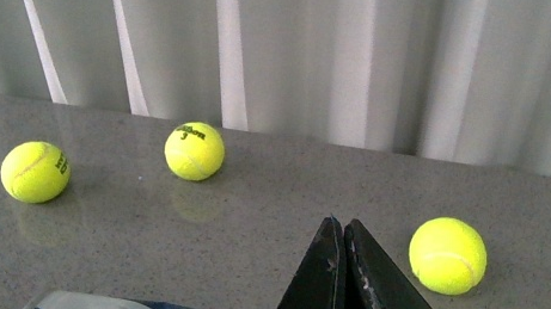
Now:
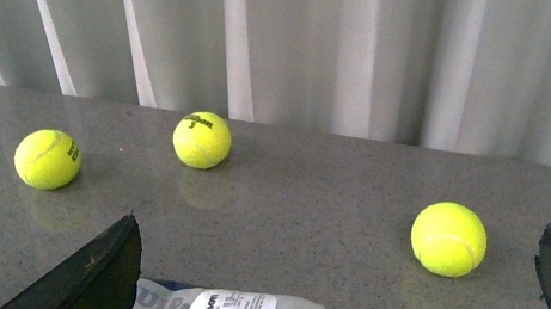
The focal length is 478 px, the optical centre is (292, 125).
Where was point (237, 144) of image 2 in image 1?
[230, 155]
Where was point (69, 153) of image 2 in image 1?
[58, 166]
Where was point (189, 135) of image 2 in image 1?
[181, 146]
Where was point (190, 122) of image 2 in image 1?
[182, 133]
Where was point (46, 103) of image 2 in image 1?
[35, 111]
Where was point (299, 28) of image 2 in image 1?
[294, 35]
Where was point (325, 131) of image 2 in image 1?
[321, 141]
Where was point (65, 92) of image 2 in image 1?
[55, 100]
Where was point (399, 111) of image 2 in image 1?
[397, 120]
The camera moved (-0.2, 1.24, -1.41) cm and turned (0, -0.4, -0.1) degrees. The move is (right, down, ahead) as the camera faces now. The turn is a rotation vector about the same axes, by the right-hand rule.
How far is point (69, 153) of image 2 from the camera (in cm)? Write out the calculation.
Same point in image 1: (58, 166)
Lens distortion: small
Corrected for the turn = (58, 166) rotated by (0, 0.4, 0.1) degrees = (62, 165)
Parallax in y = 165 - 153 = 12 px
Pixels from centre = 165 - 125 = 40 px
Depth = (focal length * move down - pixels from centre * move ahead) / parallax = (478 * 1.24 - 40 * (-1.41)) / 12 = (592.72 - (-56.4)) / 12 = 649.12 / 12 = 54.1 cm
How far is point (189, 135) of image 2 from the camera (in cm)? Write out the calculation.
Same point in image 1: (181, 146)
Lens distortion: small
Corrected for the turn = (181, 146) rotated by (0, 0.4, 0.1) degrees = (184, 146)
Parallax in y = 146 - 135 = 11 px
Pixels from centre = 146 - 125 = 21 px
Depth = (focal length * move down - pixels from centre * move ahead) / parallax = (478 * 1.24 - 21 * (-1.41)) / 11 = (592.72 - (-29.61)) / 11 = 622.33 / 11 = 56.6 cm
